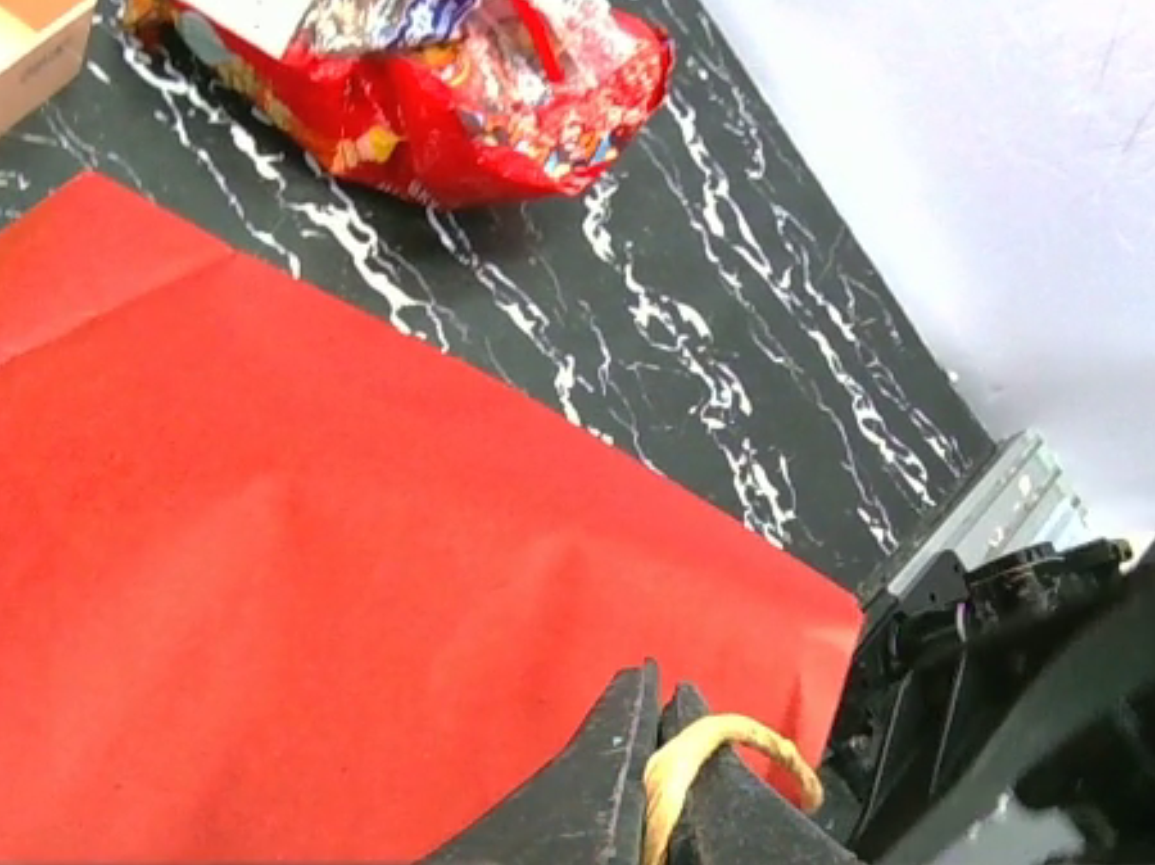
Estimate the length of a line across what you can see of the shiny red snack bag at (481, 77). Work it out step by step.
Physical span ≈ 21.6 cm
Edges: (219, 77), (666, 77)
Apparent span = 666 − 219 = 447 px
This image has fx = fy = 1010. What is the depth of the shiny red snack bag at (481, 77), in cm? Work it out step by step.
Distance = focal length × physical span ÷ apparent span = 1010 × 21.6 ÷ 447 = 48.8 cm
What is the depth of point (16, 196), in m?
0.390
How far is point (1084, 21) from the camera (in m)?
0.641
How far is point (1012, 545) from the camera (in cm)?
74.8
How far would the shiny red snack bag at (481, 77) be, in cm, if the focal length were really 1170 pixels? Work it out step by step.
Distance = focal length × physical span ÷ apparent span = 1170 × 21.6 ÷ 447 = 56.5 cm
